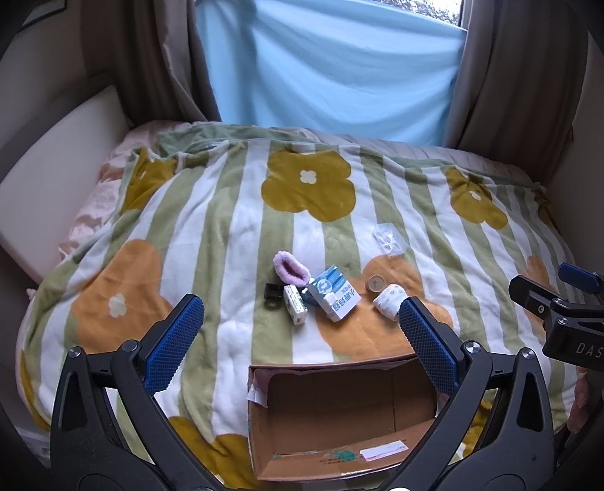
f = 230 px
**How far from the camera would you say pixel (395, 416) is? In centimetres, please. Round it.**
29 cm

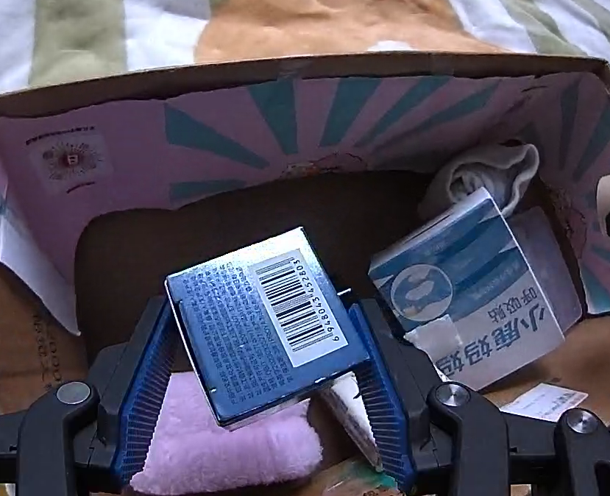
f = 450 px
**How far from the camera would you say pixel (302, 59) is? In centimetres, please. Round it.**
16 cm

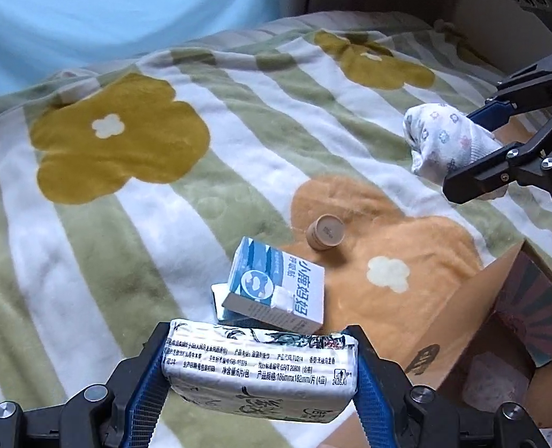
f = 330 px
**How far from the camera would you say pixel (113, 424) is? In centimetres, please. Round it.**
6 cm

